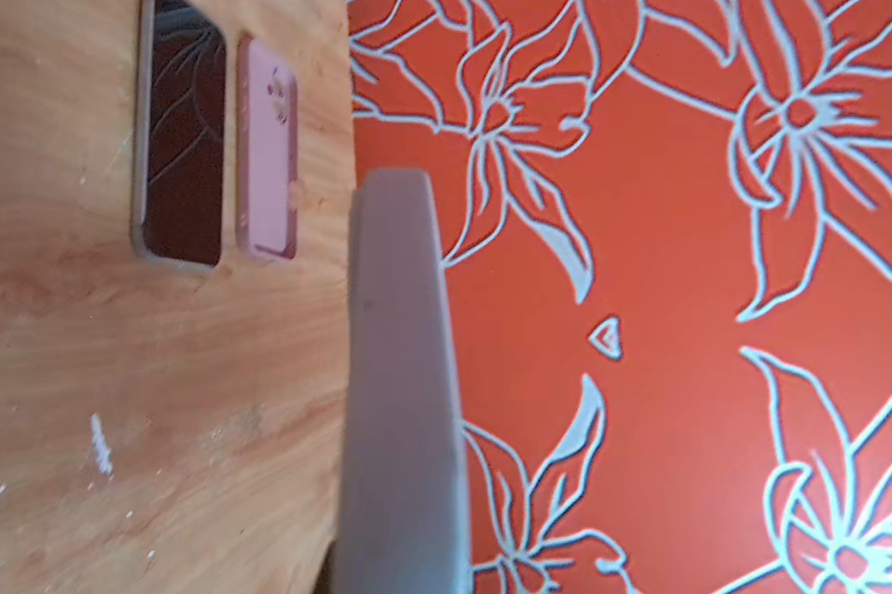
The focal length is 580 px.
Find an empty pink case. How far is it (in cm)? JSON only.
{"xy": [270, 153], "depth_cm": 44.5}
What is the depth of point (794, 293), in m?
0.574
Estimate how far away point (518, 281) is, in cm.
65.8
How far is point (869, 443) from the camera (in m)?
0.549
